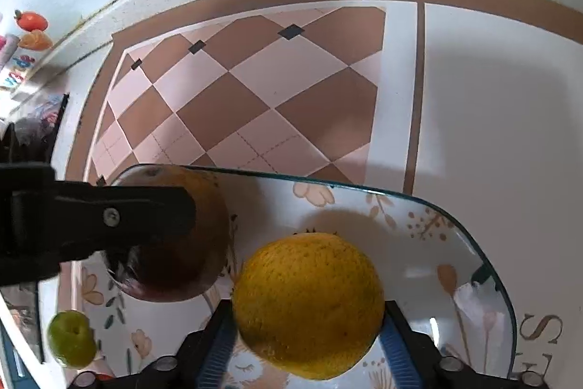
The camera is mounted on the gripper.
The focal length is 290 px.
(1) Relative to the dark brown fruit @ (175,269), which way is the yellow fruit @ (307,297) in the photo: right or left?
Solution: Right.
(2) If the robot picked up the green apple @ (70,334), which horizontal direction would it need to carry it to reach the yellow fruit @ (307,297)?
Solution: Right.
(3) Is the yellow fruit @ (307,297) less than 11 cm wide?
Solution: Yep.
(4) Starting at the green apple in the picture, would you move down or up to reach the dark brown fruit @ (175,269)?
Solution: Up.
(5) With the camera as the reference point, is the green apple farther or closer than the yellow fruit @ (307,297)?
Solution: Farther.
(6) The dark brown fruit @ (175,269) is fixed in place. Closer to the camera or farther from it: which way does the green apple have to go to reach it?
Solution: Closer.
